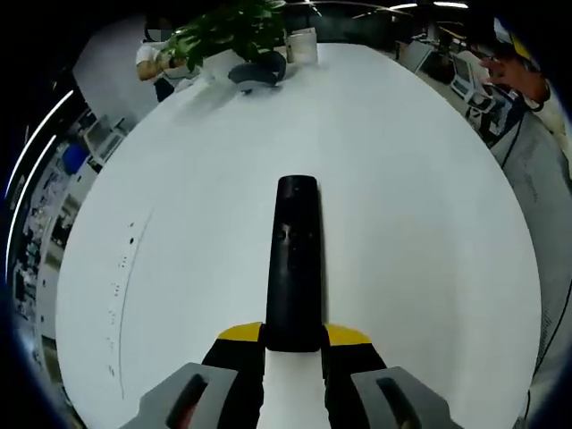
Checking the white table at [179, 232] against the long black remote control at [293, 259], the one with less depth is the long black remote control.
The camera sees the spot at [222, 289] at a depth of 15 cm.
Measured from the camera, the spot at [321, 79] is 34 cm away.
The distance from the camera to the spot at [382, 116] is 24 cm.
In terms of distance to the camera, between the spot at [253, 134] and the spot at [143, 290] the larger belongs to the spot at [253, 134].
